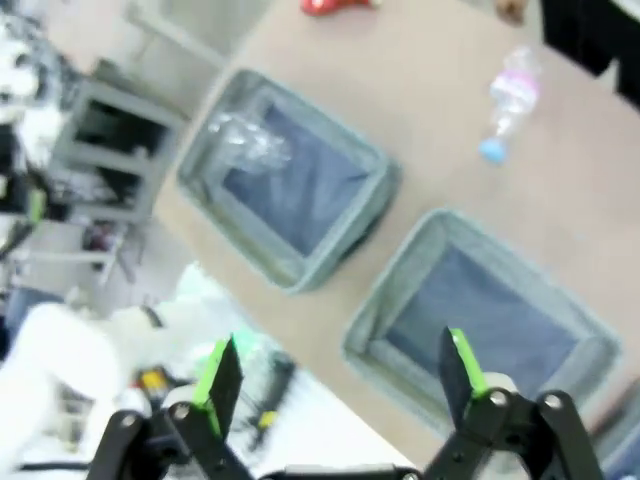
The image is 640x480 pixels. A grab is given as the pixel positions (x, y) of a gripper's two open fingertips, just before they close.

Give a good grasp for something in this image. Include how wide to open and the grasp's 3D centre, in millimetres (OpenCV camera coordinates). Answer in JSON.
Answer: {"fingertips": [[469, 149], [514, 163]], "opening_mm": 62, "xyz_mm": [219, -117, 417]}

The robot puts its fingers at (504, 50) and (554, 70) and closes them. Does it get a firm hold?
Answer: No

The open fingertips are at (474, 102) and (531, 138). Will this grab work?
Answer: No

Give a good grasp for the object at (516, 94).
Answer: [[488, 75], [546, 107]]

